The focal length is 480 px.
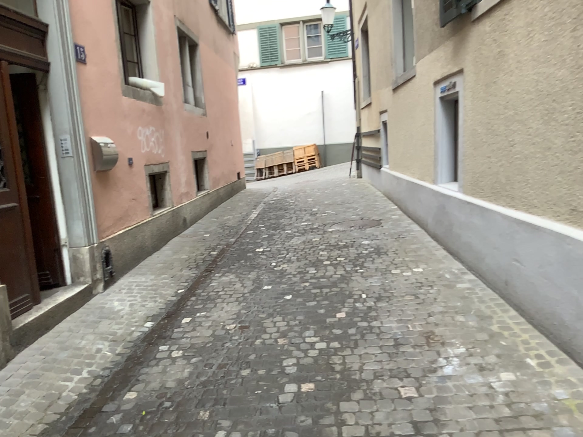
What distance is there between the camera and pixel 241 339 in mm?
3512

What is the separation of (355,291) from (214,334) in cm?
133

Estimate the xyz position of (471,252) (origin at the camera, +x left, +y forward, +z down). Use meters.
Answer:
(-1.67, 4.37, 0.31)

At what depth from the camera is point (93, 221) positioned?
14.8 ft

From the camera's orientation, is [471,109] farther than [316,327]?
Yes

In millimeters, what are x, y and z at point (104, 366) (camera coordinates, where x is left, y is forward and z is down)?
(1220, 3236, 992)

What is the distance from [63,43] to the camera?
425cm

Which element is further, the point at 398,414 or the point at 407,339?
the point at 407,339

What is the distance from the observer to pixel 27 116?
411 centimetres

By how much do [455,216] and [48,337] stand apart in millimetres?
3744

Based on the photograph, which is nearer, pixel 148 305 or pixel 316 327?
pixel 316 327

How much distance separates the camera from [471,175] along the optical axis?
4363 mm

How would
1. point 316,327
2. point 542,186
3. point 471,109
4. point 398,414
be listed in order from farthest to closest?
1. point 471,109
2. point 316,327
3. point 542,186
4. point 398,414

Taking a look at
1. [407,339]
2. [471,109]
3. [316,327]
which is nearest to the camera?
[407,339]

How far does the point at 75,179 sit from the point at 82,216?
0.34 meters

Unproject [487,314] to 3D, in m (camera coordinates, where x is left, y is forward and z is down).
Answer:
(-1.47, 3.52, 0.70)

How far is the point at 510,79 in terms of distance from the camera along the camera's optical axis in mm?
3447

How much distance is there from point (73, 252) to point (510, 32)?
160 inches

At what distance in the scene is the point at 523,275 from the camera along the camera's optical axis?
331 cm

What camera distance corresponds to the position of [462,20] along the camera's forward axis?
169 inches

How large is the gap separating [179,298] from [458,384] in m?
2.73

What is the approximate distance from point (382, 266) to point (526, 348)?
79.4 inches

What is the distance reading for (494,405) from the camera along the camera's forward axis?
2.44 m
